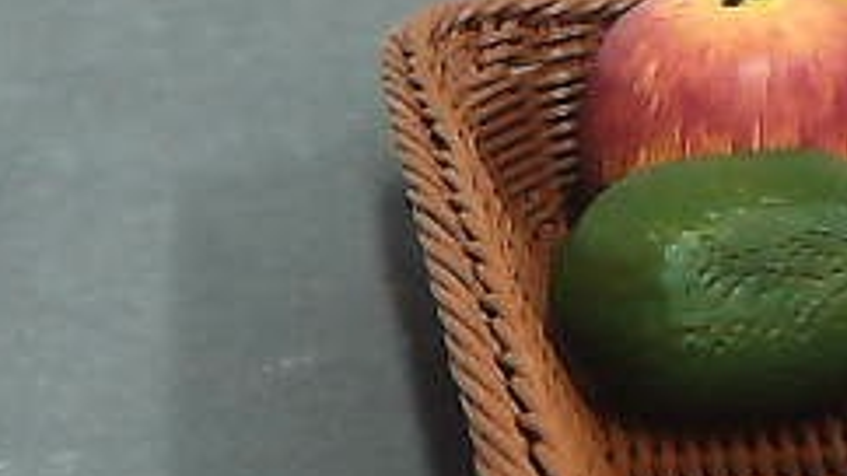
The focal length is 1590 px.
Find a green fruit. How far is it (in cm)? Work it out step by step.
Pixel: (726, 288)
Edges: (752, 155), (752, 418)
Apparent size = 418 - 155 = 263 px
Physical size ≈ 5.5 cm
Distance from the camera = focal length × physical size / apparent size = 1590 × 5.5 / 263 = 33.3 cm
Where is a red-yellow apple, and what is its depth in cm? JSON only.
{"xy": [750, 61], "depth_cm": 36.2}
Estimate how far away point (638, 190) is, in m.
0.334
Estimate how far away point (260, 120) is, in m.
0.541
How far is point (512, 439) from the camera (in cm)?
25.9
